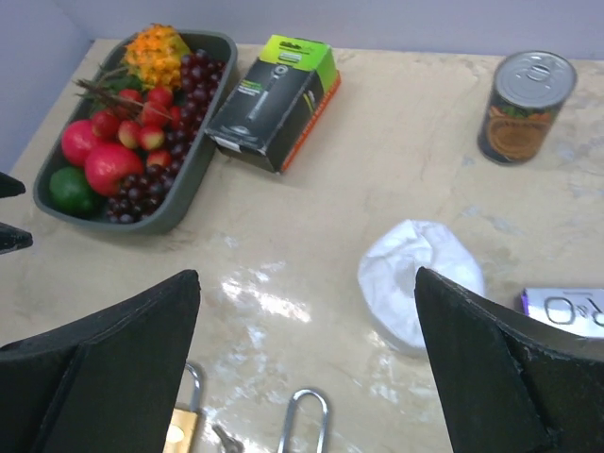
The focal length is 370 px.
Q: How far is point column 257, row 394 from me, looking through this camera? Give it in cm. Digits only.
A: 42.0
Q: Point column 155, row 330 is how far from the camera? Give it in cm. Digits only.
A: 10.6
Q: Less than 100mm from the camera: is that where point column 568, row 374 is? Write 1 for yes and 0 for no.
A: 1
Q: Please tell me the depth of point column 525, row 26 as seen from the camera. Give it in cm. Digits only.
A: 47.3
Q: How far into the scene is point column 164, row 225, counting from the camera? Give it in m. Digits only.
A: 0.506
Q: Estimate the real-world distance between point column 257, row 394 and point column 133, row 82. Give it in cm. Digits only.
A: 49.3
